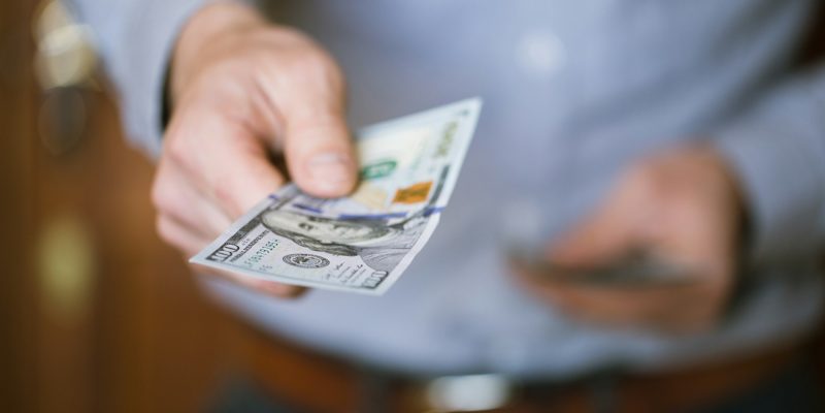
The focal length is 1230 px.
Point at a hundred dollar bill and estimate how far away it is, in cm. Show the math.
Position in the image: (361, 216)
Edge pixels: (243, 276), (481, 104)
Size in pixels = √((481 − 243)² + (276 − 104)²) = 294 px
Actual size ≈ 11.2 cm
Distance from the camera = focal length × actual size ÷ size in pixels = 1230 × 11.2 ÷ 294 = 46.9 cm
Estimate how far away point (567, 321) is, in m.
0.671
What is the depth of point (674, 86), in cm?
68.4
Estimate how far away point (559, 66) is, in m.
0.648
